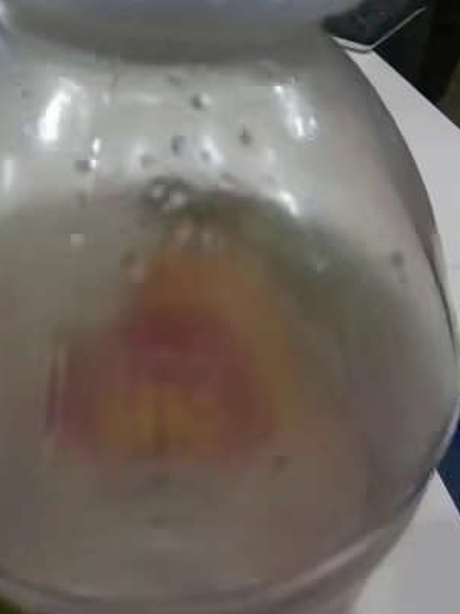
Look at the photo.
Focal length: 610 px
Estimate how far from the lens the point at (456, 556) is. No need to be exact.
I'd say 212 mm.

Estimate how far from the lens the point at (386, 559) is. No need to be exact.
I'd say 210 mm.

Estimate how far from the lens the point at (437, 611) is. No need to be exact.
I'd say 199 mm.

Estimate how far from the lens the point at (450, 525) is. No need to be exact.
I'd say 219 mm.

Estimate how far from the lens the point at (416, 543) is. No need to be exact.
I'd say 214 mm.

